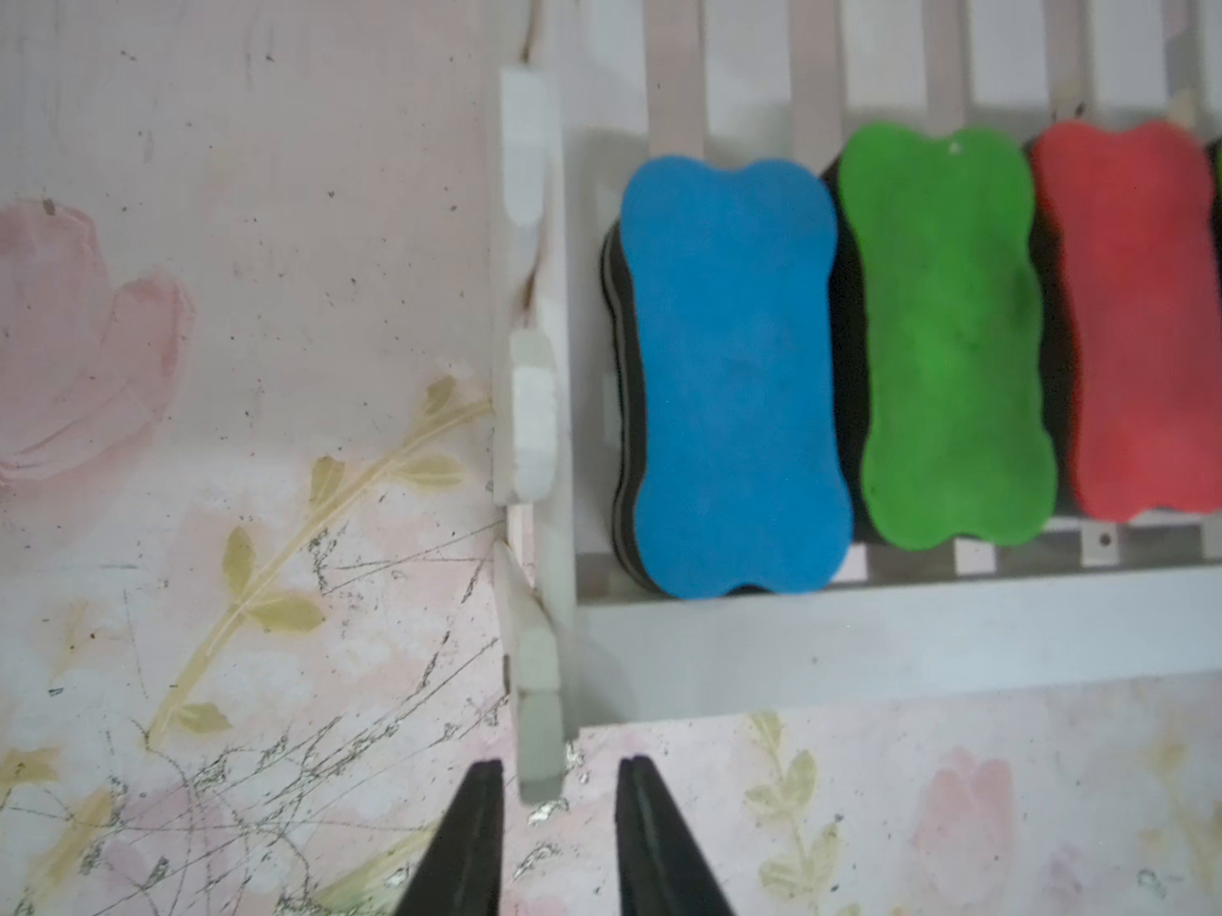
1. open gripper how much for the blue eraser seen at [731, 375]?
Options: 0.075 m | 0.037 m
0.037 m
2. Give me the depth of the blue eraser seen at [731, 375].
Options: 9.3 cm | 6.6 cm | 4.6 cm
9.3 cm
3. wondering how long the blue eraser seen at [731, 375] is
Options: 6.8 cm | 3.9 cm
6.8 cm
